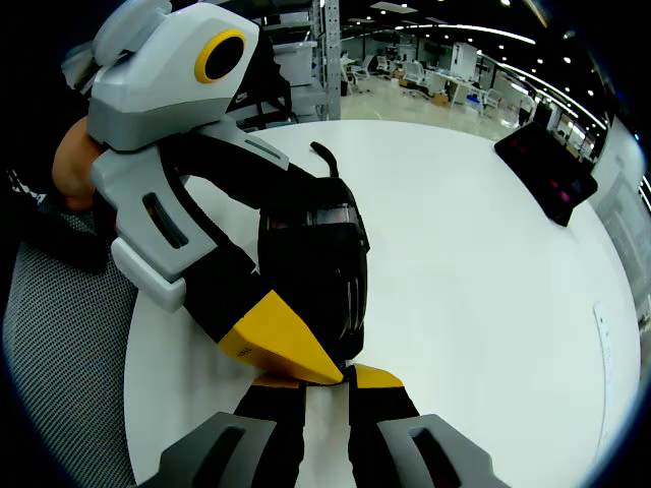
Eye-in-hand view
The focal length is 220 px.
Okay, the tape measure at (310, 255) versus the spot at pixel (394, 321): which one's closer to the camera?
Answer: tape measure at (310, 255)
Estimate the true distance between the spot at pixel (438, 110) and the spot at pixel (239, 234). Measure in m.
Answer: 3.695
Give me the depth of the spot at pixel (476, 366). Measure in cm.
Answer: 11.7
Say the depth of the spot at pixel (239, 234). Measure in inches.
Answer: 7.9
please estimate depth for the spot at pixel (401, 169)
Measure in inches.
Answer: 9.5
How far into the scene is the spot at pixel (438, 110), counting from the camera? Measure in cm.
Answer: 244.5
